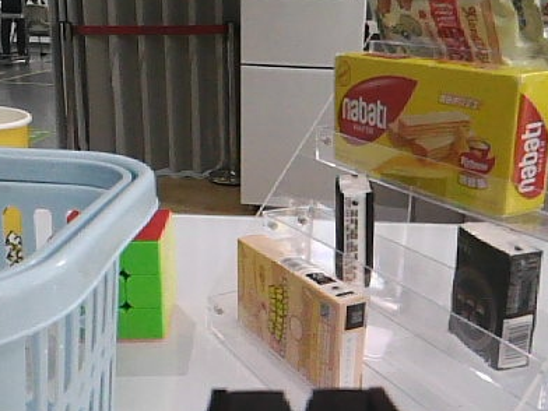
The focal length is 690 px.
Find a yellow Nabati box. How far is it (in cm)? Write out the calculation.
Position in the image: (460, 132)
Opposite edges: (436, 197), (448, 62)
Size in pixels = sqrt((448 - 436)^2 + (197 - 62)^2) = 136 px
Real size: about 9.2 cm
Depth = focal length * real size / size in pixels = 690 * 9.2 / 136 = 46.7 cm
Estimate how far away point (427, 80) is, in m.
0.480
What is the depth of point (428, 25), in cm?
52.2
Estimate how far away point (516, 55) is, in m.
0.473
